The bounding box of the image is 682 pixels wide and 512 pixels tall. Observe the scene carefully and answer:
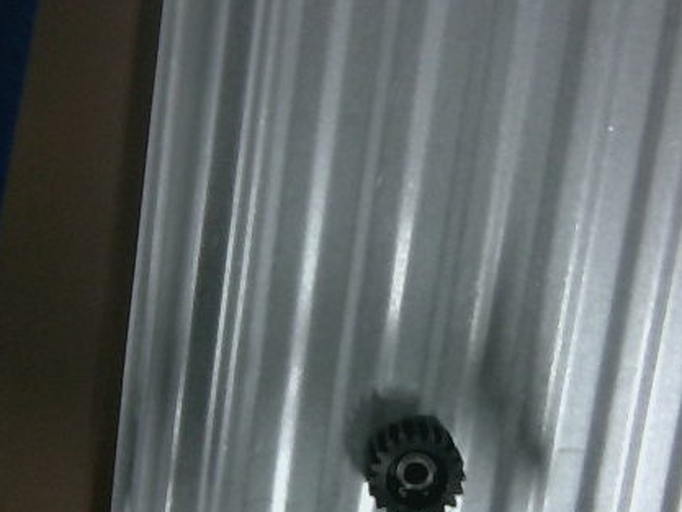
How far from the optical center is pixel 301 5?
170 mm

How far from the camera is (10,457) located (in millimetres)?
177

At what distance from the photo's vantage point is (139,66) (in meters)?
0.172

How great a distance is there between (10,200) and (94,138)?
23 millimetres

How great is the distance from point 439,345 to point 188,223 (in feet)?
0.204

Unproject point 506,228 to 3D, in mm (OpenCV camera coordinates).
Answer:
(37, -6, 170)

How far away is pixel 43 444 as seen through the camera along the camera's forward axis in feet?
0.580

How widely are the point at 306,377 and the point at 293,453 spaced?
1.8cm

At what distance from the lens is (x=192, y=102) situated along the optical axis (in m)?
0.170

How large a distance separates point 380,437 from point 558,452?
4.2cm

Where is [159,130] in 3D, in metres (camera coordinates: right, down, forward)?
(-0.039, -0.027, 0.170)

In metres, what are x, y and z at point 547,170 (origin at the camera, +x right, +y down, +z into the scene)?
(0.046, -0.019, 0.170)

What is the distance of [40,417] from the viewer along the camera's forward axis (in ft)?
0.579

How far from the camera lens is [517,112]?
0.169 metres

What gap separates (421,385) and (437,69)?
7.1 centimetres

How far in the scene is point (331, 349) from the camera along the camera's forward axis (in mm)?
173

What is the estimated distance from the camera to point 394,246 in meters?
0.171
